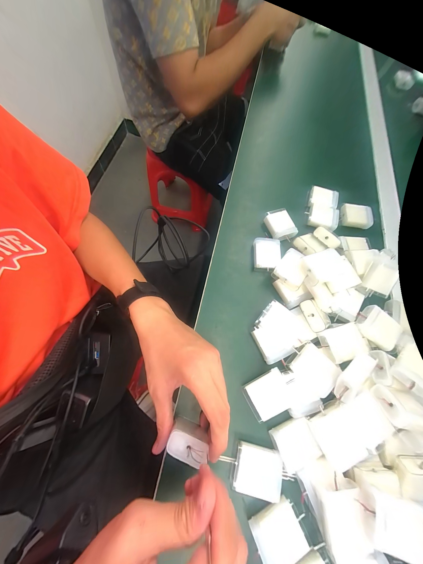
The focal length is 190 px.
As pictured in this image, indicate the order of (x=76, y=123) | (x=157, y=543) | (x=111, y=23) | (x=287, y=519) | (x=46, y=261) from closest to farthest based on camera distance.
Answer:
(x=157, y=543) < (x=287, y=519) < (x=46, y=261) < (x=111, y=23) < (x=76, y=123)

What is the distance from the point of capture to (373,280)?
26.6 centimetres

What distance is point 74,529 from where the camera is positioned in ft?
0.56

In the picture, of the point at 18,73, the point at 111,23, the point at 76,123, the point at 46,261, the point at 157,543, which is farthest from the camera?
the point at 76,123

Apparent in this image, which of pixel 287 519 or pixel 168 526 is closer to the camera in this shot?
pixel 168 526

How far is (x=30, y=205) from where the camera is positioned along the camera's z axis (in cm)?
21.2

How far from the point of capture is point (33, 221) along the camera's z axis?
0.22 metres

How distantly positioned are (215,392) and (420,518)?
0.22 meters

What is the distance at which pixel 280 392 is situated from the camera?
0.736 ft

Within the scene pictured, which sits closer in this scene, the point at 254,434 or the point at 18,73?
the point at 254,434

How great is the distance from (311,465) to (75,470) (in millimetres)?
361

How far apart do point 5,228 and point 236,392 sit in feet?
1.06

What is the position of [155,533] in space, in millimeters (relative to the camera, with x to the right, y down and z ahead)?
(-36, 162, 122)

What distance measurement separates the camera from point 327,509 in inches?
7.52

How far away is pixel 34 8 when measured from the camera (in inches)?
26.59

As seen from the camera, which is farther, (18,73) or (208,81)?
(18,73)

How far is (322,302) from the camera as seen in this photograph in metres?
0.26

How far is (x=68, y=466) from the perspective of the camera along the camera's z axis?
30.3cm

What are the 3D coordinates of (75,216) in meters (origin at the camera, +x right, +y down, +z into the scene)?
(-0.217, -0.105, 0.304)

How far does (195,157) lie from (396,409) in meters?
0.79

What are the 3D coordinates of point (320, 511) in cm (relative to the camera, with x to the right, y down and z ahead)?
(11.3, 23.7, 19.6)

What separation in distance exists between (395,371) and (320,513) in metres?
0.17

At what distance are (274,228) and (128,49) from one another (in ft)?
2.35
